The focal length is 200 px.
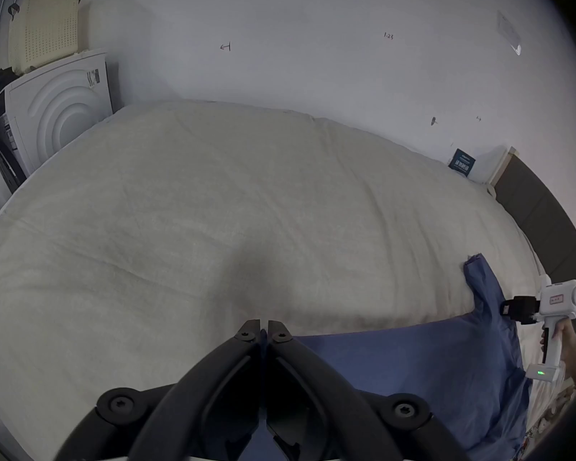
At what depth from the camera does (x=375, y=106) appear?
0.745m

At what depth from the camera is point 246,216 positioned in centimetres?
27.8

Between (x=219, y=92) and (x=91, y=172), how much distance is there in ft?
2.256

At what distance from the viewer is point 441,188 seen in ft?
1.819

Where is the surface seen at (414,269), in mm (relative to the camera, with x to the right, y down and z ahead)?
(198, 60, 279)

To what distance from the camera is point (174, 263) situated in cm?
20.8

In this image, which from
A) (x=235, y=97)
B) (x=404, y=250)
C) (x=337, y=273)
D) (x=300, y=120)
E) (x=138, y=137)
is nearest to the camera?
(x=337, y=273)

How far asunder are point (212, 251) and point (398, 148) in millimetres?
823

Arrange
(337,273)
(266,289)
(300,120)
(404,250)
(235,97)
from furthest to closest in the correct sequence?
(235,97)
(300,120)
(404,250)
(337,273)
(266,289)

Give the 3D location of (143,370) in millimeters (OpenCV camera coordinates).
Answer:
(-129, 130, 126)

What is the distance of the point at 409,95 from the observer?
678 millimetres

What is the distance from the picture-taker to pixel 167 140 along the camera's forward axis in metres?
0.400

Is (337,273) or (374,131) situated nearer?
(337,273)

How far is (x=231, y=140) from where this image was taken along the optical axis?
0.436 meters

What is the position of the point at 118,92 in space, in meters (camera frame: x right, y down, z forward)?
(-0.895, -0.769, 0.675)

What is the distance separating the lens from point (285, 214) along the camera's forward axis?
29.8 cm

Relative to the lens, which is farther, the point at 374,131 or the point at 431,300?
the point at 374,131

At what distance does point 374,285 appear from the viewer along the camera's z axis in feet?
0.806

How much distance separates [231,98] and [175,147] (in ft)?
1.836

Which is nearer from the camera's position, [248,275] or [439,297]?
[248,275]

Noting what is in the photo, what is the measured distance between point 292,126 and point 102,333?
666 millimetres

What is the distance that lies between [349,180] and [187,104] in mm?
678

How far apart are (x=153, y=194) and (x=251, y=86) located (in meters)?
0.723
